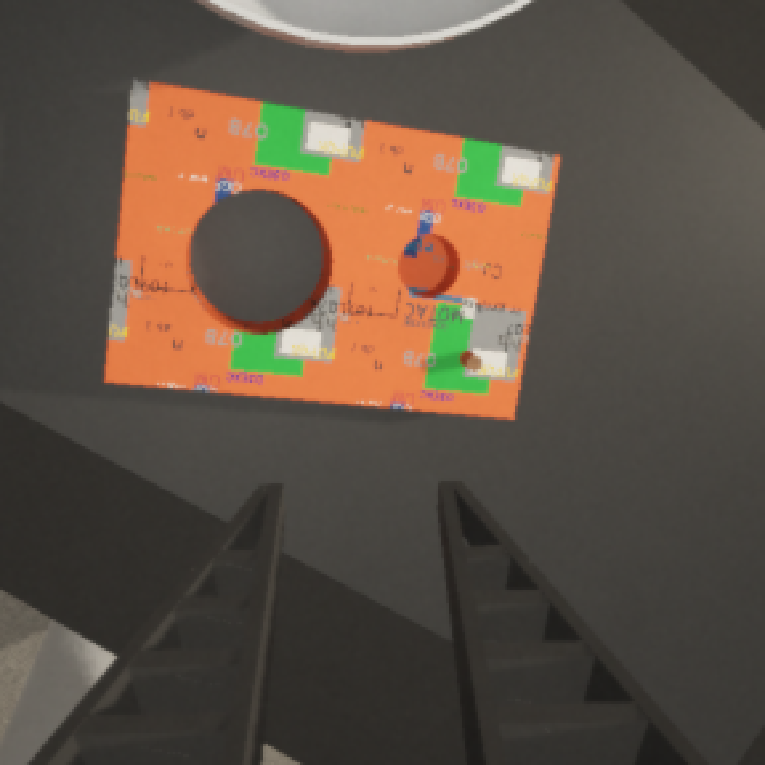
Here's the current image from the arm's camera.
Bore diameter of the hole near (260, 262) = 4.5 cm
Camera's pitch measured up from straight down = 19°
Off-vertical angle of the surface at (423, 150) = 90°
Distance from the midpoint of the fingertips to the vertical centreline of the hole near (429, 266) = 5.1 cm
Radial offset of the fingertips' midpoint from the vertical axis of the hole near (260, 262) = 2.1 cm
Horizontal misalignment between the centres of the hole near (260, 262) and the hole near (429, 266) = 5.4 cm
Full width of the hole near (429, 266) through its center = 2.1 cm
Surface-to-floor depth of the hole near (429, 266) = 1.4 cm
